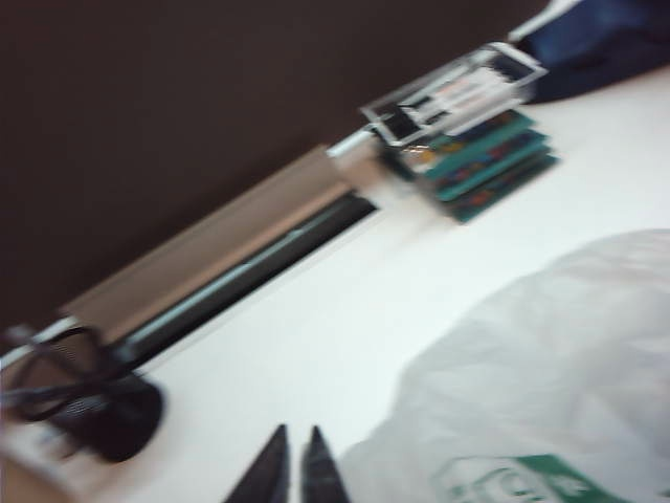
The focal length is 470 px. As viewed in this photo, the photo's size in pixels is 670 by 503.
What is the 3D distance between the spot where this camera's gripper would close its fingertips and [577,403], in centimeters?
21.9

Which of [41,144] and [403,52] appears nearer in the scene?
[41,144]

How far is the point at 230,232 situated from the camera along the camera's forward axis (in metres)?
0.582

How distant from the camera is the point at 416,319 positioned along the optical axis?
1.412ft

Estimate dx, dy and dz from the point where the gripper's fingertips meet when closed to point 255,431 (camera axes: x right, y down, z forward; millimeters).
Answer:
(-67, 115, 315)

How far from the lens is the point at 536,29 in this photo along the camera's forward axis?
23.11 inches

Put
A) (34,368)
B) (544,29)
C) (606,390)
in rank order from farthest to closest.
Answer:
(544,29)
(34,368)
(606,390)

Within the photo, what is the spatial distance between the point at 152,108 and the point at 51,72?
0.302 feet

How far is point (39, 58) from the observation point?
431 millimetres

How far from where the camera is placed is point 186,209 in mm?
576

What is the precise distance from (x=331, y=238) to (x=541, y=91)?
306 millimetres

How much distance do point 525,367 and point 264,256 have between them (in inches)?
13.49

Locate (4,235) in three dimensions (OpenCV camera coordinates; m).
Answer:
(-0.355, -0.018, 0.499)

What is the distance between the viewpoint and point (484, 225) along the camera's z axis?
0.479 m

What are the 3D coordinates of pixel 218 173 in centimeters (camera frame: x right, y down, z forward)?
(-15.1, -9.5, 57.1)

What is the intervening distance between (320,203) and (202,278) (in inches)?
6.79

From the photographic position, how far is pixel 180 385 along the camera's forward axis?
0.477 m

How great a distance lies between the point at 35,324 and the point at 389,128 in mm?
475

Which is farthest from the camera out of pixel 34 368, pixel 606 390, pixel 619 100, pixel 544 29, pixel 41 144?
pixel 544 29

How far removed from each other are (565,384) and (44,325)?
1.871 feet

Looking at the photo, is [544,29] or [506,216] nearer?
[506,216]

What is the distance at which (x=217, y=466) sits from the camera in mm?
401

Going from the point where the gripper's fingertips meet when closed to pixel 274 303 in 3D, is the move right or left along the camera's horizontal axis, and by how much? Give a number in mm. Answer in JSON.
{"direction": "left", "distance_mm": 65}

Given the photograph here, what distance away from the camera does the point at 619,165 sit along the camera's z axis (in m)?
0.470

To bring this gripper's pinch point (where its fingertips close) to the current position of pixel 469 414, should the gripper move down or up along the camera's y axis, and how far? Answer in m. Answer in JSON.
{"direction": "down", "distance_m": 0.047}

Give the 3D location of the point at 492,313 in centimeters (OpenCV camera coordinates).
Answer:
(10.5, 4.3, 33.7)

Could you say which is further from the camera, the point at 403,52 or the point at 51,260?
the point at 403,52
